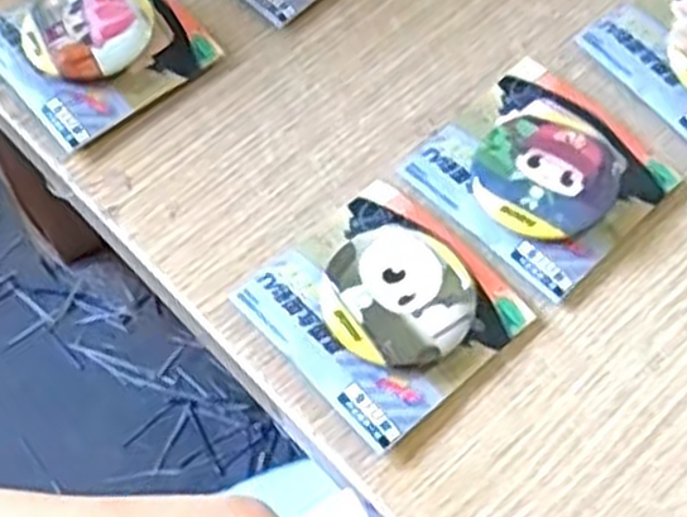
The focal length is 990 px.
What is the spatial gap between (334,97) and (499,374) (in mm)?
141

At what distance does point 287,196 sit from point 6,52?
14.0cm

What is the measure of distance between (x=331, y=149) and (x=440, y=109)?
50 mm

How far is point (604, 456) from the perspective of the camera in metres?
0.360

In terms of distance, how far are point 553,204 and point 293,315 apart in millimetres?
110

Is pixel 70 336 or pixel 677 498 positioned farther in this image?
pixel 70 336

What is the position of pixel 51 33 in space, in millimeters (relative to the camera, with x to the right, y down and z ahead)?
(-125, -96, 421)

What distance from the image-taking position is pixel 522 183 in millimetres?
392

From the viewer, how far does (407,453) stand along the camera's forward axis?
0.355 m

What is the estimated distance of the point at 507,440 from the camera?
360 millimetres

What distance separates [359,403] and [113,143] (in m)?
0.154

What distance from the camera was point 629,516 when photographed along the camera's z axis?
34.9 centimetres

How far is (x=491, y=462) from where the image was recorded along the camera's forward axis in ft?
1.169

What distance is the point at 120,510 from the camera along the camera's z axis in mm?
239

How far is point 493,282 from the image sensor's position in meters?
0.386

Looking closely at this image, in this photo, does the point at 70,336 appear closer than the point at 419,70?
No

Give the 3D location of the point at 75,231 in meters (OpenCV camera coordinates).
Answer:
(-0.315, -0.031, 1.150)

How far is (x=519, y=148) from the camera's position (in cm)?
40.0

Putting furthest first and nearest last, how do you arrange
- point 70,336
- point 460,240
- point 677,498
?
point 70,336
point 460,240
point 677,498

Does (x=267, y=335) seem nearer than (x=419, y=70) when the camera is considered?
Yes

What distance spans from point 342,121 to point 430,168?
4.4 centimetres

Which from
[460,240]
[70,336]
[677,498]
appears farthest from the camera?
[70,336]

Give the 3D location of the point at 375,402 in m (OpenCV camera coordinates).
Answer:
(0.011, 0.052, 0.356)
